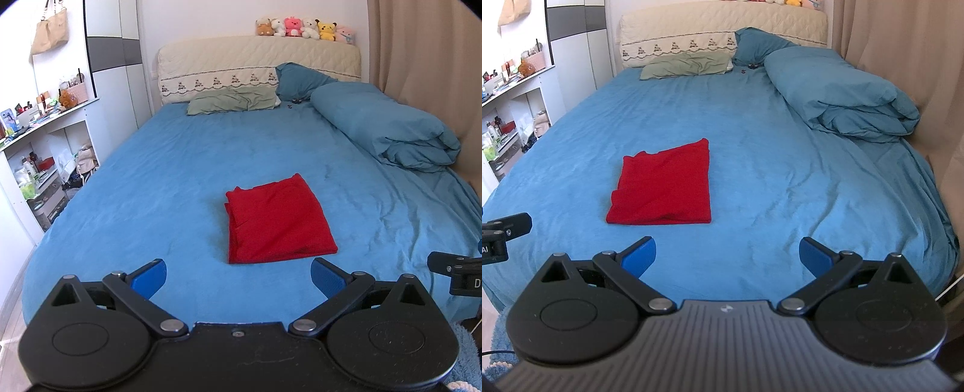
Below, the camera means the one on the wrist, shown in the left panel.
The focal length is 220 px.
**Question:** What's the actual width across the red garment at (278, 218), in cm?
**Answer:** Around 23 centimetres

